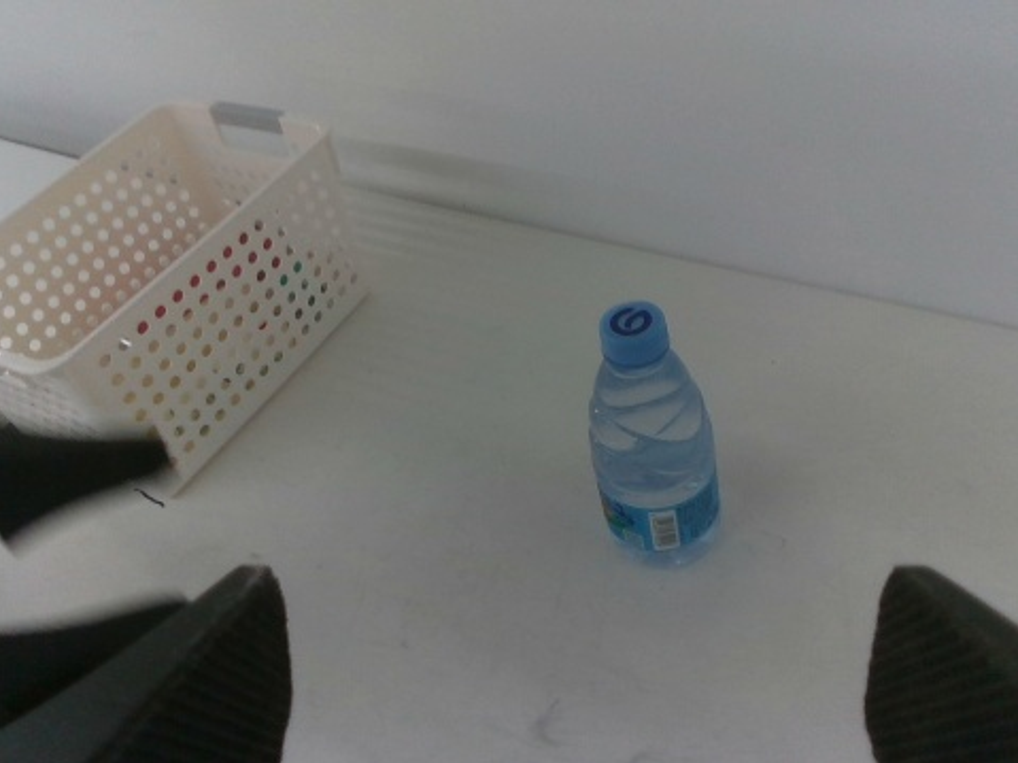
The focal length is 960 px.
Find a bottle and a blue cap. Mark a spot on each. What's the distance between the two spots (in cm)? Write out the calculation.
Bottle: pixel (651, 443), depth ≈ 46.5 cm
Blue cap: pixel (634, 328), depth ≈ 44.7 cm
Offset in the image plane ≈ 5.6 cm
Depth offset = 46.5 − 44.7 = 1.8 cm
Straight-line distance = √(offset in the image plane² + depth offset²) = √(5.6² + 1.8²) = 5.9 cm
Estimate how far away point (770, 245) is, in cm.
68.0
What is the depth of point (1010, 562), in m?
0.504
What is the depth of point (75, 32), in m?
0.963
